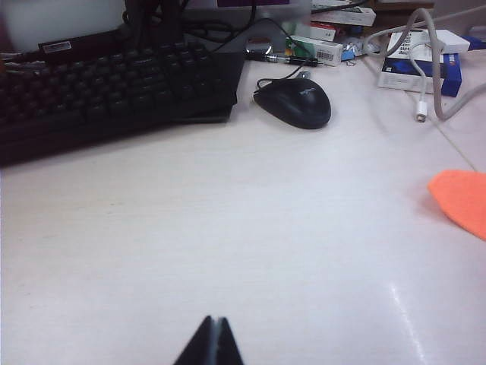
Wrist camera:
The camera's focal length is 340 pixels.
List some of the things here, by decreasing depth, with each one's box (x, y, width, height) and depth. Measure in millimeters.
black pen: [246, 52, 76, 15]; 556 mm
black cable: [180, 0, 77, 43]; 536 mm
blue and white box: [378, 30, 84, 67]; 451 mm
white cable: [409, 42, 19, 80]; 395 mm
black computer mouse: [254, 78, 77, 51]; 383 mm
black keyboard: [0, 43, 237, 122]; 365 mm
orange flat object: [428, 170, 58, 70]; 293 mm

